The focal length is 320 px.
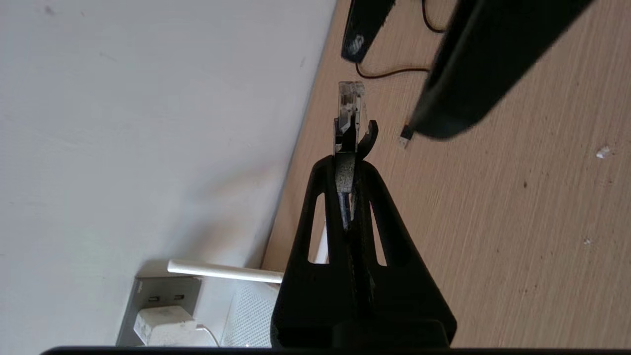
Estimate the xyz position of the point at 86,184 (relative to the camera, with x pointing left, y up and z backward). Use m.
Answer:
(0.247, -0.002, -0.343)

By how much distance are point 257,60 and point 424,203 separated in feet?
0.985

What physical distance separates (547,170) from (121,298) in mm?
483

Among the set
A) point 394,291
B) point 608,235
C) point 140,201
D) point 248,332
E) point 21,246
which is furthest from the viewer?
point 248,332

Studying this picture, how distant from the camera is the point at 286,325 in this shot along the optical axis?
68 millimetres

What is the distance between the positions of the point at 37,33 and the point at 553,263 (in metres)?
0.518

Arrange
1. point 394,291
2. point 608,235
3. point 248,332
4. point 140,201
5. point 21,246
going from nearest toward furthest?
point 394,291
point 608,235
point 21,246
point 140,201
point 248,332

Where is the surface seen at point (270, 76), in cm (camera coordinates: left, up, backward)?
(6.6, 15.6, -47.4)

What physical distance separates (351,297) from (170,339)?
0.403 meters

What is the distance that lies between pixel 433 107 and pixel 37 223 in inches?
15.81

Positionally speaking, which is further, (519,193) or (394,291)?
(519,193)

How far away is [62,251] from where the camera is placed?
33.9cm

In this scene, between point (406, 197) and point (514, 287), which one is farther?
point (406, 197)

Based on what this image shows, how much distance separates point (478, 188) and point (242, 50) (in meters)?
0.344

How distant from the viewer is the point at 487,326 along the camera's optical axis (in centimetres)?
30.4

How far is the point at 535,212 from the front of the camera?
11.62 inches

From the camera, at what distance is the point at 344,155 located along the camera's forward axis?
0.116m

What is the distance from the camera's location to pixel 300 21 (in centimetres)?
49.7

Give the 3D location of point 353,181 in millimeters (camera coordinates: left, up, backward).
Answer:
(-14, 0, -117)

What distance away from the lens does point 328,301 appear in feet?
0.241

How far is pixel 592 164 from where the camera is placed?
10.86 inches

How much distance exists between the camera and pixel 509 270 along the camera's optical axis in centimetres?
30.0
